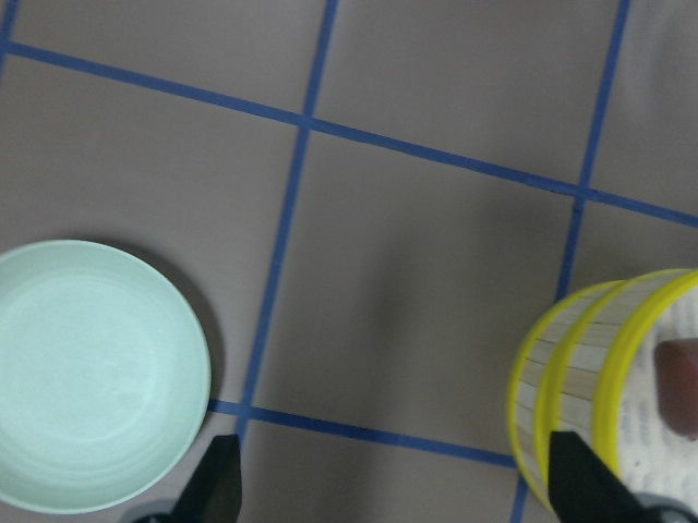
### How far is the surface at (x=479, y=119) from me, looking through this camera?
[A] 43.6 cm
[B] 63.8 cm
[A] 43.6 cm

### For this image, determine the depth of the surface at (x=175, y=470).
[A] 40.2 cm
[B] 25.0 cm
[A] 40.2 cm

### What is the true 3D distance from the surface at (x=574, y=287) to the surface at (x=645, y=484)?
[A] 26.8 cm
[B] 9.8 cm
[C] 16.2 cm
[C] 16.2 cm

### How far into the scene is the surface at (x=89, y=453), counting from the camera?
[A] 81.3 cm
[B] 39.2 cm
[B] 39.2 cm

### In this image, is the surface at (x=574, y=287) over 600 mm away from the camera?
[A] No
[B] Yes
[A] No

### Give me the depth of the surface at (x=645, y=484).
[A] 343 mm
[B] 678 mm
[A] 343 mm

